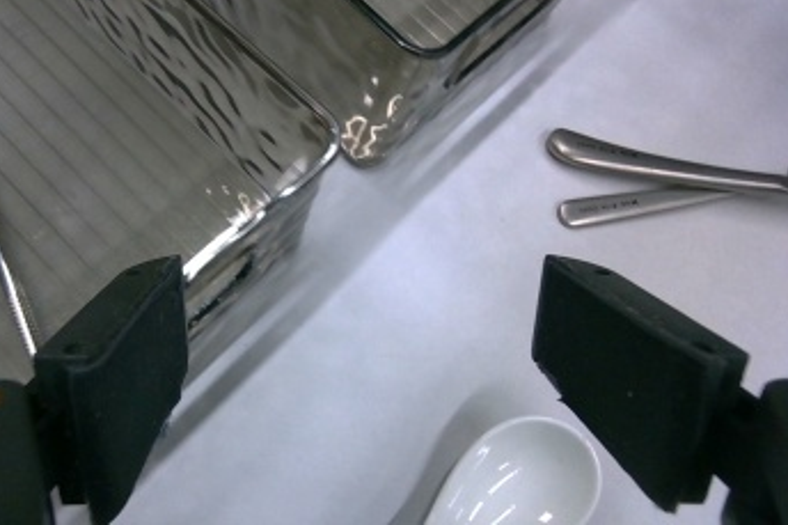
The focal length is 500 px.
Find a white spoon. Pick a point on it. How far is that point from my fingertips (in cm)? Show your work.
Where the fingertips would meet: at (365, 283), depth ≈ 11.4 cm
White spoon: at (523, 480), depth ≈ 18.6 cm
Forward = object depth − fingertip depth = 18.6 − 11.4 = 7.2 cm
Right of the fingertips ≈ 6.6 cm
Down from the fingertips ≈ 7.9 cm
Straight-line distance = √(forward² + right² + down²) = √(7.2² + 6.6² + 7.9²) = 12.6 cm
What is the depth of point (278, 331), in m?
0.190
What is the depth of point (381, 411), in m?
0.186
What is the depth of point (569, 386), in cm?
8.9
